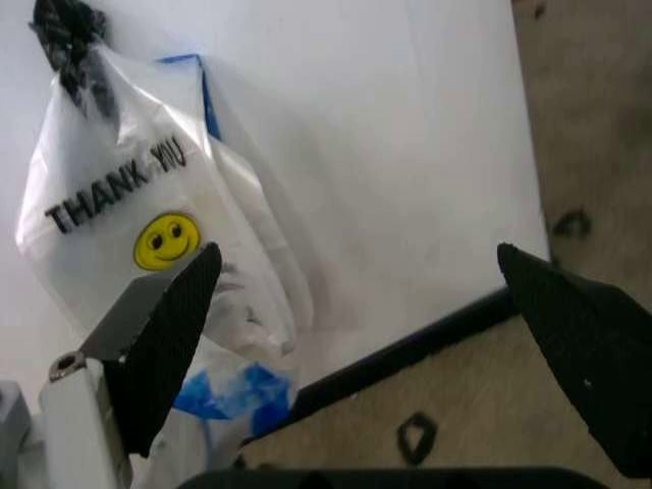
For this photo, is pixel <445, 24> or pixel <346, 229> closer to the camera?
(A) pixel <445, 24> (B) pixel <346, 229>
(A)
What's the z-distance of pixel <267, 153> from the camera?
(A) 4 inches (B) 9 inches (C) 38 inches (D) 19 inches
(D)
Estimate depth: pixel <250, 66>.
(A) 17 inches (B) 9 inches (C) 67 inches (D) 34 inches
(A)
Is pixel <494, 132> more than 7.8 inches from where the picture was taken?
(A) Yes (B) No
(A)
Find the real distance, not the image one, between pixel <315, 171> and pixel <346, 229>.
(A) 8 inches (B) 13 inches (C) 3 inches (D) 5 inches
(C)
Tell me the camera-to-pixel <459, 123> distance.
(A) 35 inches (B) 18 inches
(B)
